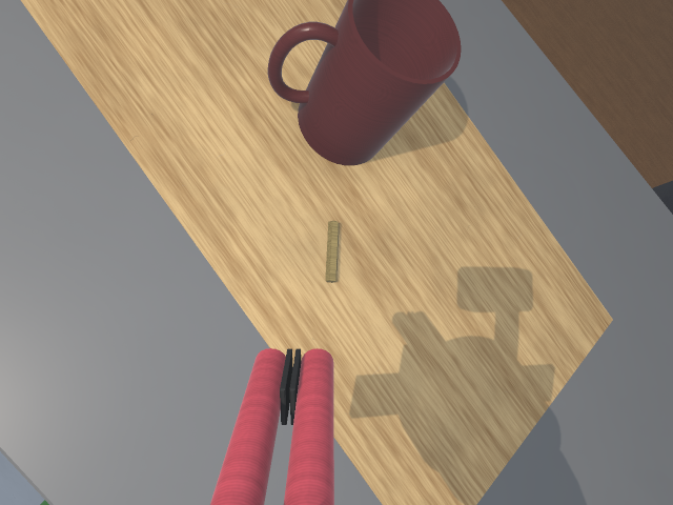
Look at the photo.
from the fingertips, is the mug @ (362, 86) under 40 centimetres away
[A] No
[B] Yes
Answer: [B] Yes
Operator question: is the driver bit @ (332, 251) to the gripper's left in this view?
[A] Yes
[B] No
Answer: [B] No
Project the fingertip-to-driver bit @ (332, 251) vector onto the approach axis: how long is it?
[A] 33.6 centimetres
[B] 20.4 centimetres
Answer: [B] 20.4 centimetres
